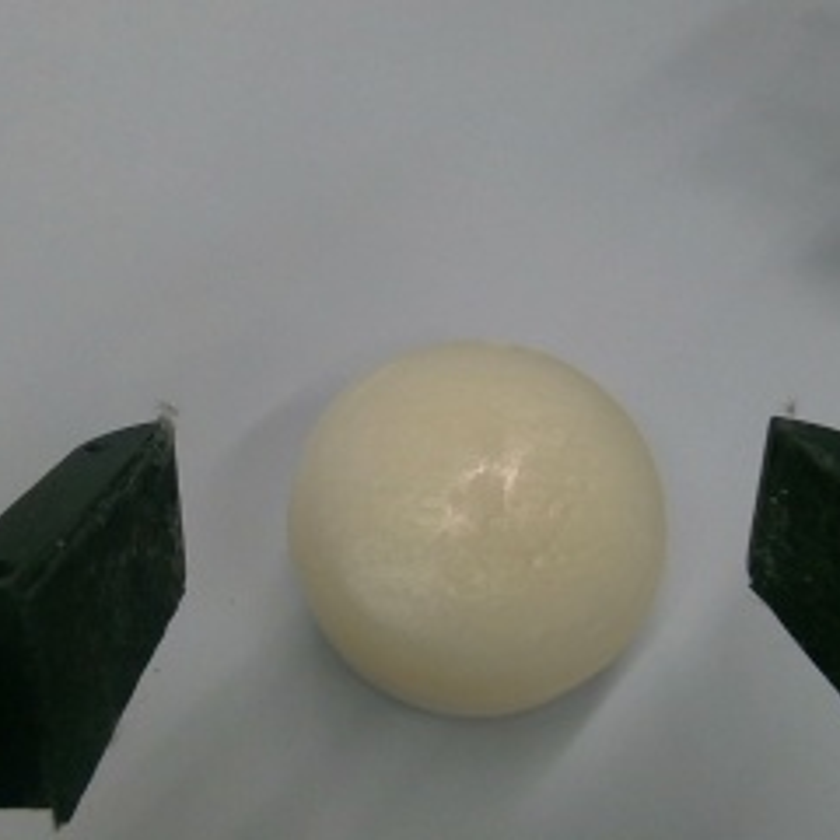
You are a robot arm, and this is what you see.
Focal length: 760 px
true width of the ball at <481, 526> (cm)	6
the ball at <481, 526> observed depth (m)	0.12
